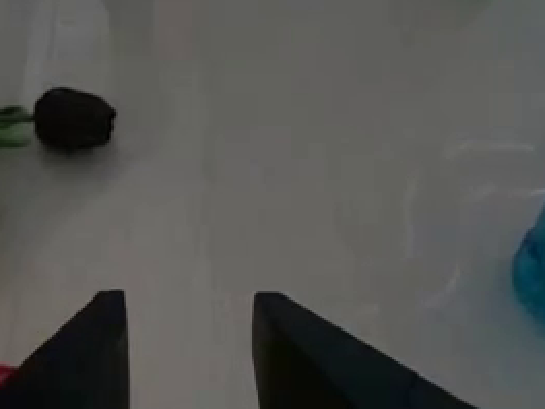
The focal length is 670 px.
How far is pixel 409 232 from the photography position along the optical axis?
377mm

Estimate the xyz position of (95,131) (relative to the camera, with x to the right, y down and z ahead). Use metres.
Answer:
(-0.098, -0.041, 0.363)

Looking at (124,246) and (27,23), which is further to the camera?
(27,23)

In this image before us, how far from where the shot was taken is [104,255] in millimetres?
341

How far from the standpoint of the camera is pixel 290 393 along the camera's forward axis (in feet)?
0.290

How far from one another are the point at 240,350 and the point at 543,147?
220mm

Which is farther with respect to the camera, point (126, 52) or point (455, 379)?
point (126, 52)

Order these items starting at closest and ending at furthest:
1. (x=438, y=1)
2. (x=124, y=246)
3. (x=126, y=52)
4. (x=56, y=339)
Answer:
(x=56, y=339)
(x=124, y=246)
(x=126, y=52)
(x=438, y=1)

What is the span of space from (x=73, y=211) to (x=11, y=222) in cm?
3.4

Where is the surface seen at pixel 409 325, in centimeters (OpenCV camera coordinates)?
(6.4, 5.9, 34.6)

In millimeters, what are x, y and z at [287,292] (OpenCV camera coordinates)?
(6, 44, 346)

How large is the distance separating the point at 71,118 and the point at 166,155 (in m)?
0.059

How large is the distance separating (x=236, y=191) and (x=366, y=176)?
7.4 centimetres

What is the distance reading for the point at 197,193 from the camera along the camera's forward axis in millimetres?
372

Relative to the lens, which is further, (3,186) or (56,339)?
(3,186)

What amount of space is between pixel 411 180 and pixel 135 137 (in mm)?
158

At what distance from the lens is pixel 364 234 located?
372 mm

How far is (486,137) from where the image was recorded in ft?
1.384

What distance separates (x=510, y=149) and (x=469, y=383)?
0.149 metres

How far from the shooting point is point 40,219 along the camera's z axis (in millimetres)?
347

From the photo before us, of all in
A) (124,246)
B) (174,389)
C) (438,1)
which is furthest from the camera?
(438,1)

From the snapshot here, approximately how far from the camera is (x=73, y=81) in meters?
0.405

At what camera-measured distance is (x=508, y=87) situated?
1.468 feet
